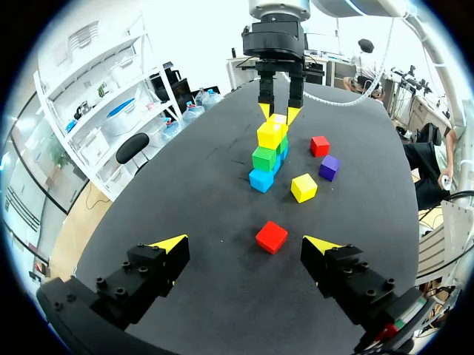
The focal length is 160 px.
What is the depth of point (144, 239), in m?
0.237
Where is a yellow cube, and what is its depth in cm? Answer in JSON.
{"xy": [304, 185], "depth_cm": 22.7}
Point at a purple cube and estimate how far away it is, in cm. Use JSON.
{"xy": [329, 166], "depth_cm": 24.1}
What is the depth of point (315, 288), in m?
0.155
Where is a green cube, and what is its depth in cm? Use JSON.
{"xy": [264, 157], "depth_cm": 23.6}
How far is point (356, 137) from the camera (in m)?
0.324
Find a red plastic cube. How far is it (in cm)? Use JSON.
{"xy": [272, 236], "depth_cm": 18.7}
